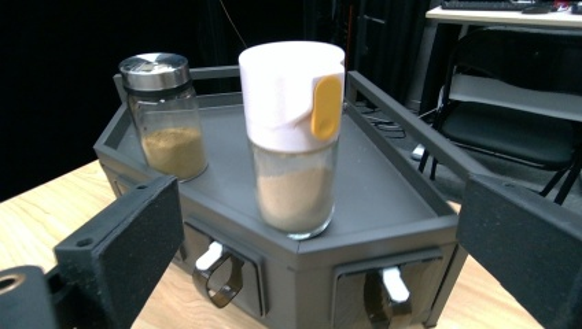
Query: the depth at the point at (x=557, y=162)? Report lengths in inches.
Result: 37.0 in
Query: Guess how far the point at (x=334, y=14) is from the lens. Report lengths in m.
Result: 1.783 m
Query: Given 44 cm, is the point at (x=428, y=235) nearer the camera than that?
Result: yes
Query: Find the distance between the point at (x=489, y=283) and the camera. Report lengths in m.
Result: 0.279 m
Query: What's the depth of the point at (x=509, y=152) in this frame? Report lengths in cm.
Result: 99.7 cm
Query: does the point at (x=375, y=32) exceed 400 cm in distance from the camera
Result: no
